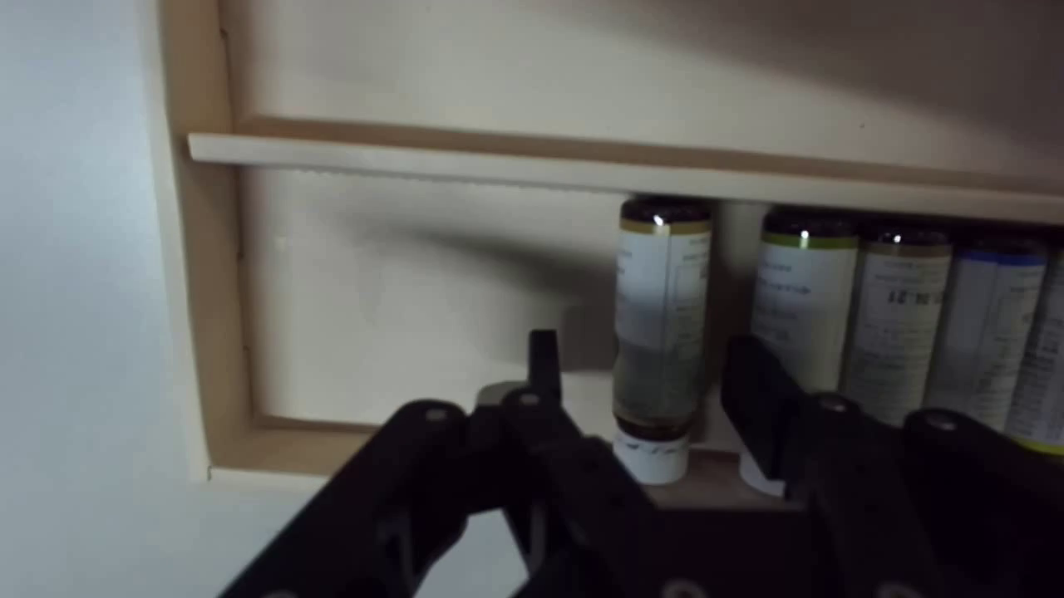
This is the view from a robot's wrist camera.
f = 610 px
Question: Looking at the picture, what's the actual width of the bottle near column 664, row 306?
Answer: 0.024 m.

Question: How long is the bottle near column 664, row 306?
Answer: 0.082 m.

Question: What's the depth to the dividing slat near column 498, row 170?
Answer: 0.162 m.

